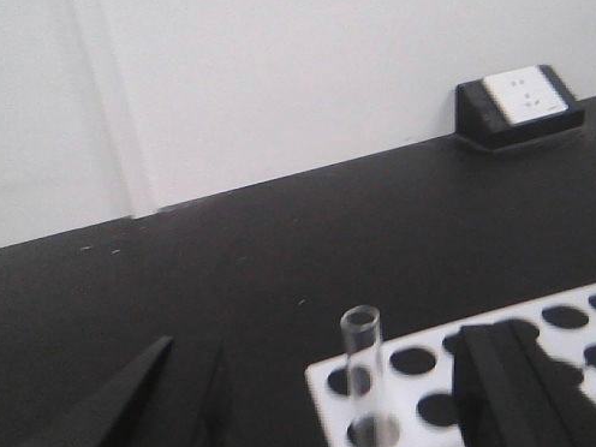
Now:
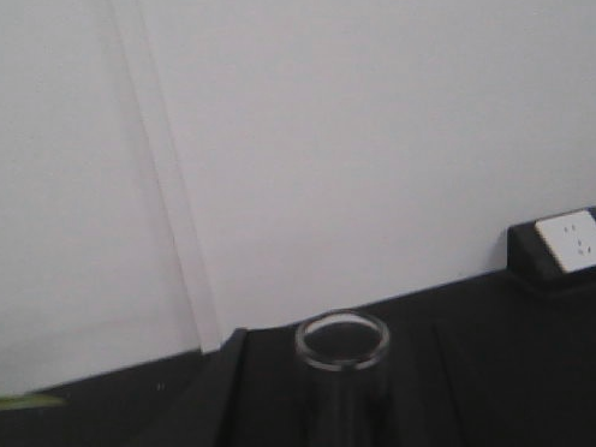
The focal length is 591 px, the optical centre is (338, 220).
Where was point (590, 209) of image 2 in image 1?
[538, 66]
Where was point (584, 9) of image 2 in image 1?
out of view
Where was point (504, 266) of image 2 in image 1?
[452, 129]
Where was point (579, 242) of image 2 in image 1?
[527, 95]
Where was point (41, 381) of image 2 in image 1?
out of view
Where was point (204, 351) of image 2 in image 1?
[135, 217]
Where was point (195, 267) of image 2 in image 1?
[120, 118]
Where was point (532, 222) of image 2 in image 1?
[481, 79]
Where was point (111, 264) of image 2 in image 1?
[24, 112]
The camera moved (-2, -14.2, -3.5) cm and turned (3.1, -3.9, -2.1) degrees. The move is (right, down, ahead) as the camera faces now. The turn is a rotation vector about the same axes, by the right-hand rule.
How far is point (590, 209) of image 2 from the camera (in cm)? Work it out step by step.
In image 1: (538, 66)
Lens distortion: small
Without the rotation = (538, 66) rotated by (-3.1, 3.9, 2.1) degrees = (586, 104)
Shift in y = 104 - 209 = -105 px
Pixels from centre = 104 - 220 = -116 px
Depth = (focal length * move down - pixels from centre * move ahead) / shift = (591 * (-14.2) - (-116) * (-3.5)) / (-105) = (-8392.2 - 406) / (-105) = -8798.2 / (-105) = 83.8 cm
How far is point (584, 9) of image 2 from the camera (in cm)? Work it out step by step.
In image 1: out of view, so can't triangulate
Depth ≈ 75.7 cm
